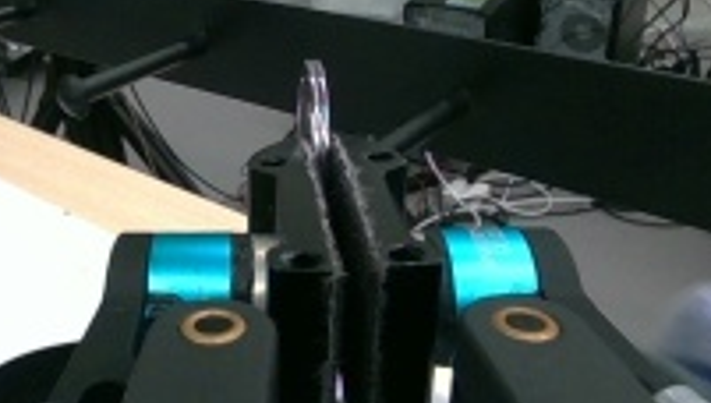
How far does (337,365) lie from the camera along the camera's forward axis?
9.3 centimetres

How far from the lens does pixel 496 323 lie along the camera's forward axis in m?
0.072

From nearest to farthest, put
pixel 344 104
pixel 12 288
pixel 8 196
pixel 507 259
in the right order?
pixel 507 259, pixel 344 104, pixel 12 288, pixel 8 196

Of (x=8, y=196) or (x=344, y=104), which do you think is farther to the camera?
(x=8, y=196)

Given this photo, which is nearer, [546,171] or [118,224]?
[546,171]

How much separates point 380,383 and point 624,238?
1.485m

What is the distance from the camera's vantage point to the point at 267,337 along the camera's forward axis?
0.069 meters

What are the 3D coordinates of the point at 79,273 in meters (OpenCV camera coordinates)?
(-0.145, 0.038, 0.390)

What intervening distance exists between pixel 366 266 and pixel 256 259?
0.012 meters

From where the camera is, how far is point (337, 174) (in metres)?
0.106

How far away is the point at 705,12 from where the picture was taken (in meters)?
2.337

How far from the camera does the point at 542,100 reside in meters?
0.141

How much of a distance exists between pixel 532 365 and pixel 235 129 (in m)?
1.832

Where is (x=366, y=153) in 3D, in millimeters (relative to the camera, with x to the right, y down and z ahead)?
(1, -7, 109)

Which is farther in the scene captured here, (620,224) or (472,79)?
(620,224)

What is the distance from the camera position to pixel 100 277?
388 millimetres

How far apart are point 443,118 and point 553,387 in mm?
82

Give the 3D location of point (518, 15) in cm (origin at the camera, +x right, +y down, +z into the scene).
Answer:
(31.4, -36.7, 156.8)

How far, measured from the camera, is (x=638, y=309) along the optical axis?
134.2cm

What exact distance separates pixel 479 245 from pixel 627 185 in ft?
0.201

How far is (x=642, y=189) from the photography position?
0.137m

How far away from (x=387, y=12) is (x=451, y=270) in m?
2.337

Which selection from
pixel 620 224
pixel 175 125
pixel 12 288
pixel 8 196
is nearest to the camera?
pixel 12 288
